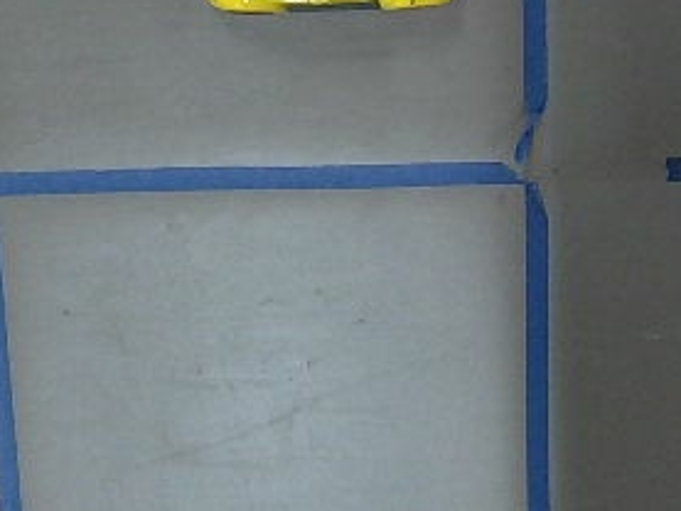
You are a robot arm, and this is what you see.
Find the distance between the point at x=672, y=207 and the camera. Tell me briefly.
Maybe 48.3 cm.
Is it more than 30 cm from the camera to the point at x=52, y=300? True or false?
true
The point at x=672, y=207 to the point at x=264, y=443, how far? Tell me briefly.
Around 21.1 cm.
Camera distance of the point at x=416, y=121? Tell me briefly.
About 49.1 cm from the camera.
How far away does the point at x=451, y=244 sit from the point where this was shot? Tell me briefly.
Looks like 49.8 cm.
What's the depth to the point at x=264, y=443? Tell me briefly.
I'd say 52.4 cm.
